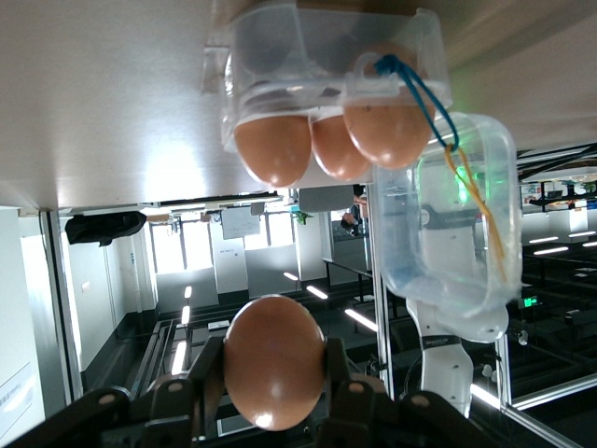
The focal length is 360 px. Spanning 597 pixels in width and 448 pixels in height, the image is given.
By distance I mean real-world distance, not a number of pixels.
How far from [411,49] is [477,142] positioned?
5.1 centimetres

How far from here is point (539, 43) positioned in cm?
19.3

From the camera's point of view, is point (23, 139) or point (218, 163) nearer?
point (23, 139)

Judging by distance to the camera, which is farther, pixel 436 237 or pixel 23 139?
pixel 23 139

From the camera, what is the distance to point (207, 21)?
14.0 centimetres

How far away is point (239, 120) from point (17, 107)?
145mm

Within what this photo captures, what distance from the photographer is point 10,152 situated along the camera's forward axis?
323 mm

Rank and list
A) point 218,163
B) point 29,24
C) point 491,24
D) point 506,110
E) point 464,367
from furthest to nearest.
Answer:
point 464,367 → point 218,163 → point 506,110 → point 491,24 → point 29,24

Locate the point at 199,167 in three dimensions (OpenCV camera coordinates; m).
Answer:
(-0.147, -0.084, 0.521)

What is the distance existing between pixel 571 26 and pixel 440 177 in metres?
0.099

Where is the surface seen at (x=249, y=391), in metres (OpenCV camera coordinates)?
(-0.019, 0.062, 0.134)

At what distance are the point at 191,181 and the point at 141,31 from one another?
0.550m

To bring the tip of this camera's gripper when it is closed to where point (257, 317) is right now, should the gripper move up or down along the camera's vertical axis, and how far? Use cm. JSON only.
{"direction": "up", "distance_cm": 2.2}

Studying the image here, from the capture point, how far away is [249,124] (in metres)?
0.177

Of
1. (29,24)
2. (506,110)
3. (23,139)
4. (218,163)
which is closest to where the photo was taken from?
(29,24)

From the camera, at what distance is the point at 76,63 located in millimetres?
165

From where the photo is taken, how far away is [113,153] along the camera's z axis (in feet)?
1.212

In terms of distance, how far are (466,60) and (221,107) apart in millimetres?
159

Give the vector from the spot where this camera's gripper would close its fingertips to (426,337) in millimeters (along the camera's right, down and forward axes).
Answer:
(302, 199, 669)

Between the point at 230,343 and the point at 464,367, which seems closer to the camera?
the point at 230,343

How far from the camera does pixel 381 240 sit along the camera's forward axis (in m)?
0.214

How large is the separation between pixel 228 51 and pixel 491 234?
0.479 feet

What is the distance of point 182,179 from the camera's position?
2.067 ft

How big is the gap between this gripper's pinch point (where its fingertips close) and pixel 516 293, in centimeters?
11.4

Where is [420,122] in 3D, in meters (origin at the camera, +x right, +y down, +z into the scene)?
(0.050, -0.043, 0.152)

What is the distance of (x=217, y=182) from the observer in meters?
0.739

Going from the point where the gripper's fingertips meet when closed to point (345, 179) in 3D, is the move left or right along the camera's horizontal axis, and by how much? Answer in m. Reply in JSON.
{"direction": "right", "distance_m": 0.038}
